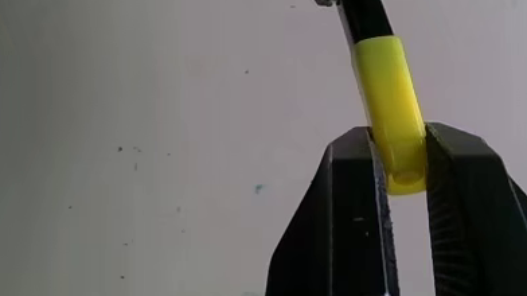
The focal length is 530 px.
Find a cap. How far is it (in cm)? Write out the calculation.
Pixel: (383, 85)
Opposite edges: (368, 122), (420, 108)
Size in the image = √((420 − 368)² + (122 − 108)²) = 54 px
Physical size ≈ 1.0 cm
Distance = focal length × physical size / size in the image = 530 × 1.0 / 54 = 9.8 cm
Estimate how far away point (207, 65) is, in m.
0.24
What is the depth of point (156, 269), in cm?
18.0
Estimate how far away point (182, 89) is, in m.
0.23
